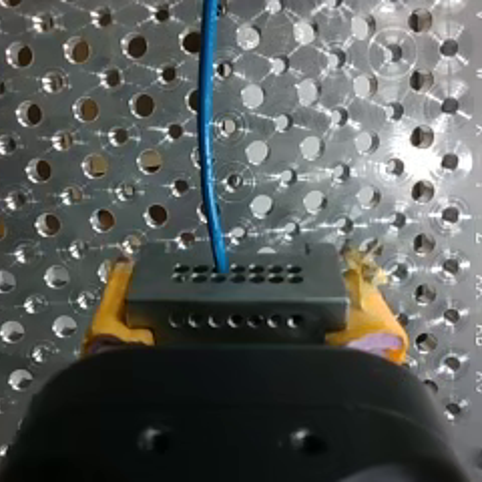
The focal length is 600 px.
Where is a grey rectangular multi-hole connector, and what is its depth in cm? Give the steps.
Pixel: (276, 302)
Edges: (129, 294), (346, 294)
Size in pixels = 346 − 129 = 217 px
Real size ≈ 4.2 cm
Distance from the camera = focal length × real size / size in pixels = 600 × 4.2 / 217 = 11.6 cm
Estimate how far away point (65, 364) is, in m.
0.24
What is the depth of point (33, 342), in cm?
23.5
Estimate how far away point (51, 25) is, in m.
0.21
